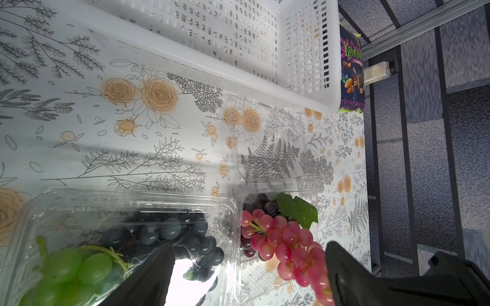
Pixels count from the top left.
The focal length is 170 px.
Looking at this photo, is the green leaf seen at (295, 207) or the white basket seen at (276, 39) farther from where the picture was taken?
the white basket
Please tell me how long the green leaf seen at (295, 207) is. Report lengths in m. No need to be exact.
0.07 m
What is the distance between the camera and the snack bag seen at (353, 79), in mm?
461 mm
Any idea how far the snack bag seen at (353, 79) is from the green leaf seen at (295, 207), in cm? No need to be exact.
39 cm
